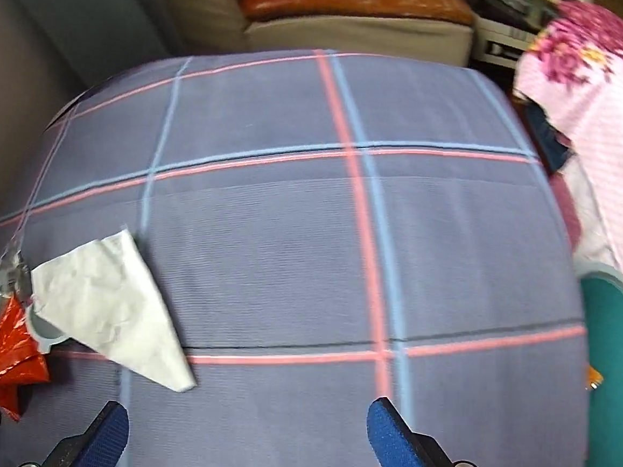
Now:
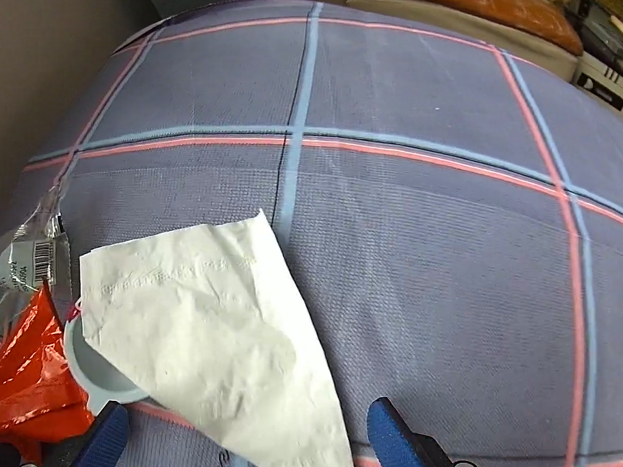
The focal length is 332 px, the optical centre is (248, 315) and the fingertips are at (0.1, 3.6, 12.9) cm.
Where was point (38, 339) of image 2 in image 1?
[12, 323]
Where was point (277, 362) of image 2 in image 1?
[135, 307]
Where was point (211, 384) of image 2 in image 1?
[101, 324]
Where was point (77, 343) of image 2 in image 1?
[33, 317]
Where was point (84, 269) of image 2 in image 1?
[34, 277]
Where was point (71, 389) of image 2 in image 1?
[32, 347]
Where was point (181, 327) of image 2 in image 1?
[85, 297]
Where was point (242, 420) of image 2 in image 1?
[118, 341]
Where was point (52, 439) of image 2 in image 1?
[24, 382]
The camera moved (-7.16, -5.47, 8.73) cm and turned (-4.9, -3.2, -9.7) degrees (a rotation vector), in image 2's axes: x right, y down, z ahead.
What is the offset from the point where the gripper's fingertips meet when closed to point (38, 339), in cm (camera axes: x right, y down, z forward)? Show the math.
Same point in image 1: (12, 323)
Lens distortion: too large to triangulate
Estimated depth: about 13.5 cm
Right of the camera: about -10.0 cm
Down from the camera: about 1.1 cm
From the fingertips = (right, down, depth) - fingertips = (-10.0, 1.1, 13.5) - (0.1, 3.6, 12.9) = (-10.1, -2.5, 0.6) cm
Would the fingertips close on that exact spot? no
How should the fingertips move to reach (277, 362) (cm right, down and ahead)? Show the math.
Same point in image 1: (135, 307)
Lens distortion: small
With the camera's turn undone = (135, 307) rotated by (4.9, 3.2, 9.7) degrees = (160, 262)
Parallax in x = 160 - 277 = -117 px
Pixels from centre = 160 - 248 = -88 px
Depth = (focal length * move right - pixels from centre * move ahead) / parallax = (332 * (-7.16) - (-88) * 8.73) / (-117) = (-2377.12 - (-768.24)) / (-117) = -1608.88 / (-117) = 13.8 cm
Right of the camera = (x - centre x) * depth / focal length = (277 - 248) * 13.8 / 332 = 1.2 cm
Down from the camera = (y - centre y) * depth / focal length = (362 - 315) * 13.8 / 332 = 2.0 cm
From the fingertips = (right, down, depth) - fingertips = (1.2, 2.0, 13.8) - (0.1, 3.6, 12.9) = (1.1, -1.6, 0.9) cm
Would the fingertips close on that exact spot? maybe
